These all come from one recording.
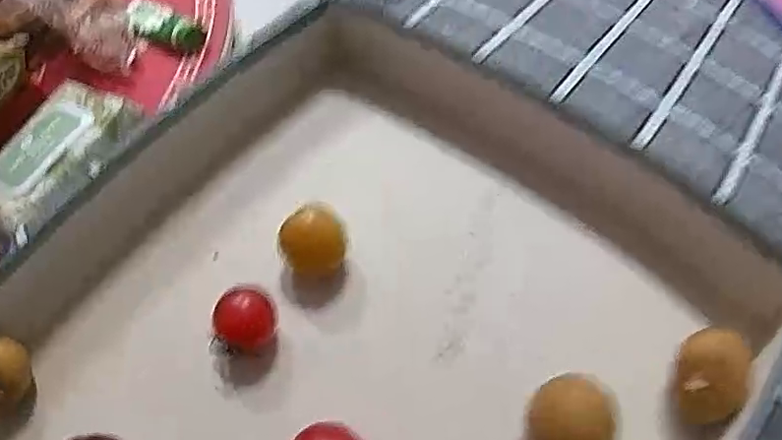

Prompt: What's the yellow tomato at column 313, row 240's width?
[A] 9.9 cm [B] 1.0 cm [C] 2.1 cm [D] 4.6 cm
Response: [C] 2.1 cm

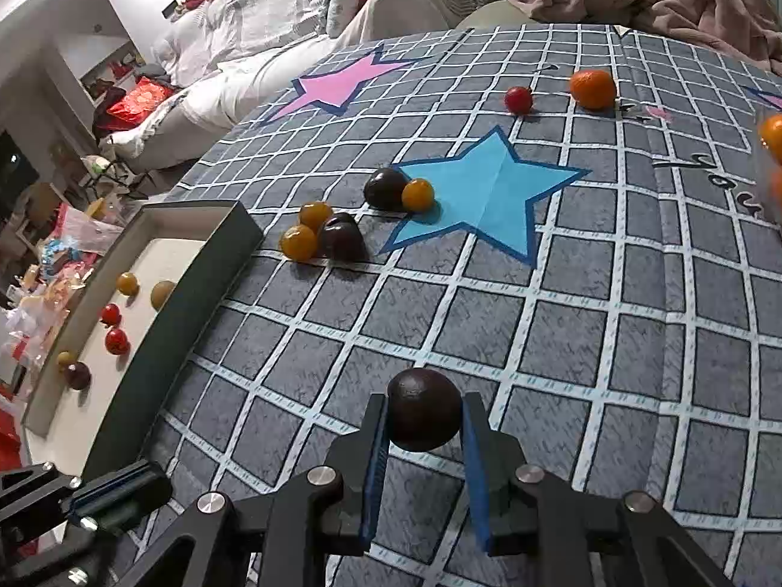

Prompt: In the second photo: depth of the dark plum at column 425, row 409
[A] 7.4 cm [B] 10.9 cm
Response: [B] 10.9 cm

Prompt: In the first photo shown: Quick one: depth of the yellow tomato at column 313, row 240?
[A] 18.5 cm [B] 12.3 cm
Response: [A] 18.5 cm

